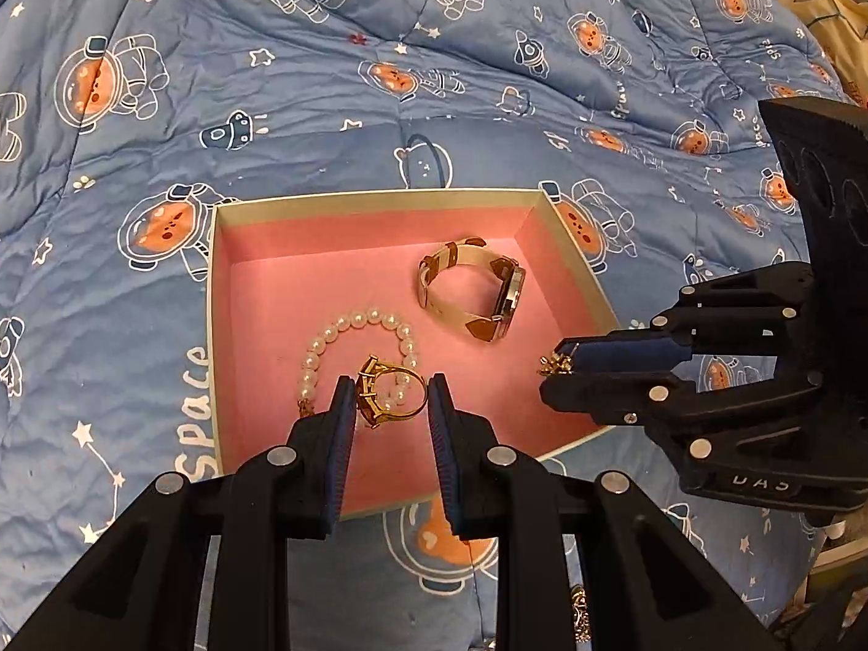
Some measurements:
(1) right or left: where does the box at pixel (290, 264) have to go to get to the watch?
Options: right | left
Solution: right
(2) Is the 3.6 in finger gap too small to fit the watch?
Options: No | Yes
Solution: No
